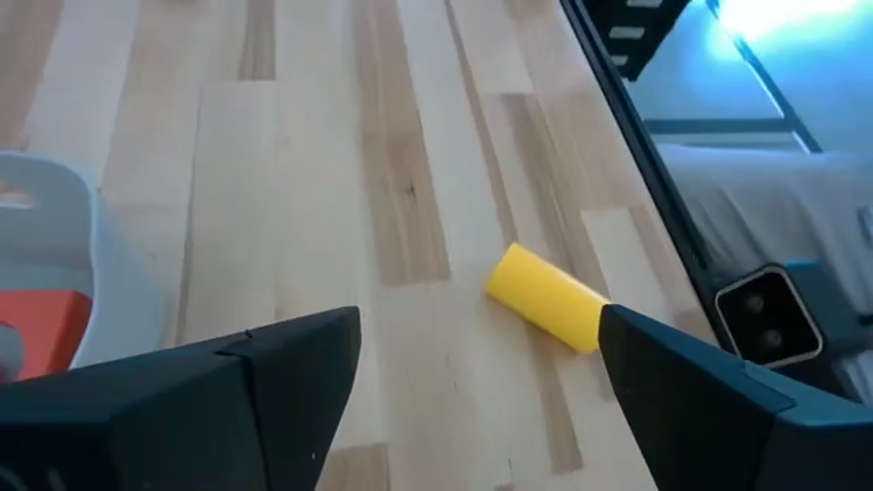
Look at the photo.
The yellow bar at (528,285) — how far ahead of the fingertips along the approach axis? around 9.7 centimeters
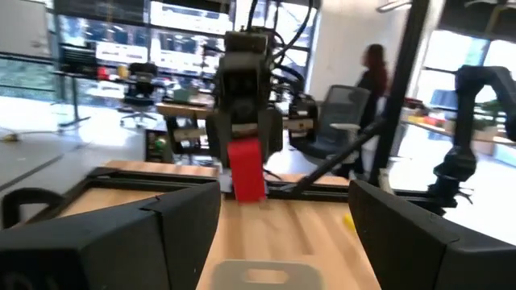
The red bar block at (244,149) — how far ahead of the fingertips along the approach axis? around 14.7 centimeters
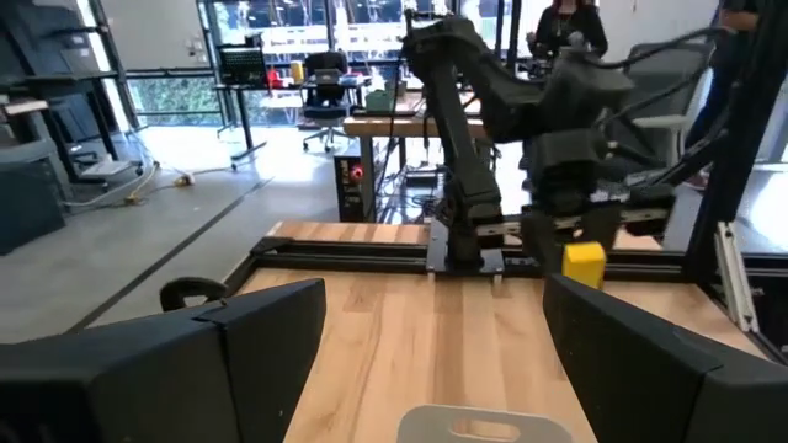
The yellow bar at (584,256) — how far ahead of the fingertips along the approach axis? around 20.1 centimeters
